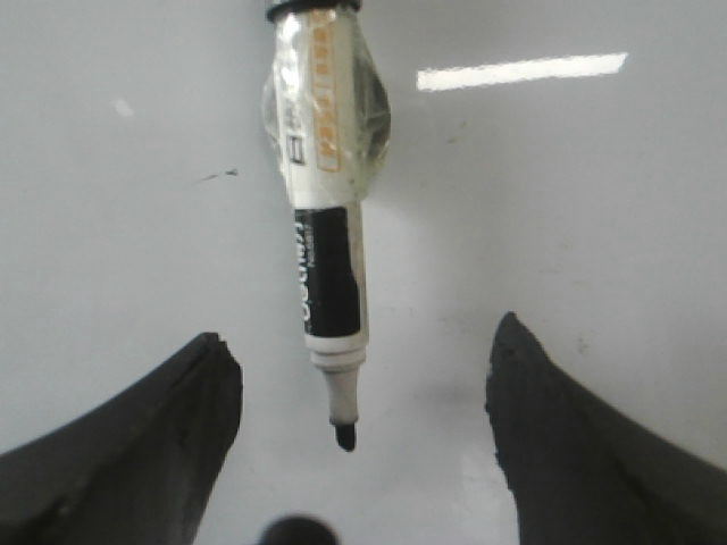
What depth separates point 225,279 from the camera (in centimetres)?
15.3

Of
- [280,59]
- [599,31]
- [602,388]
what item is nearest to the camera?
[280,59]

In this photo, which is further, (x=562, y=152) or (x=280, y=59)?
(x=562, y=152)

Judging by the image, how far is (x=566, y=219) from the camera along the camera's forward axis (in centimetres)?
14.7

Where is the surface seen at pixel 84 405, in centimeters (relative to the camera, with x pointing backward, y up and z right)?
(-16.3, -4.6, -8.1)

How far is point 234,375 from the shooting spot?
0.12 meters

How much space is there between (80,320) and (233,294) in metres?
0.04

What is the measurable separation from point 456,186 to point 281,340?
64 mm

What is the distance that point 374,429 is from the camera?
0.535ft

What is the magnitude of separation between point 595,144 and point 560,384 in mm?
75

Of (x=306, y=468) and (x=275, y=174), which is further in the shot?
(x=306, y=468)

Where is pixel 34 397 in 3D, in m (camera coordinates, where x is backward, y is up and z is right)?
(-0.163, -0.044, -0.096)

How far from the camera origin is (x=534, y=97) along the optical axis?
5.51 inches

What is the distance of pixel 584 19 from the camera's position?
0.444 feet

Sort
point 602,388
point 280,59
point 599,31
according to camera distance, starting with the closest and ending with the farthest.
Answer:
1. point 280,59
2. point 599,31
3. point 602,388

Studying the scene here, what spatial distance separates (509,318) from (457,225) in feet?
0.12

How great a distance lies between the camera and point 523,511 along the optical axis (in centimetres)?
9.9

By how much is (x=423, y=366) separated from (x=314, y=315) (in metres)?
0.05

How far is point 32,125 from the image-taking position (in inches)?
5.66

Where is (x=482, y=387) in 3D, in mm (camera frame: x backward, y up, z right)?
(-159, -40, 34)

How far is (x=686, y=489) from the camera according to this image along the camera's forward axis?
6.5 cm

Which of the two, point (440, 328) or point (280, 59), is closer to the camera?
point (280, 59)

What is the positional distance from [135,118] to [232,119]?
25 mm
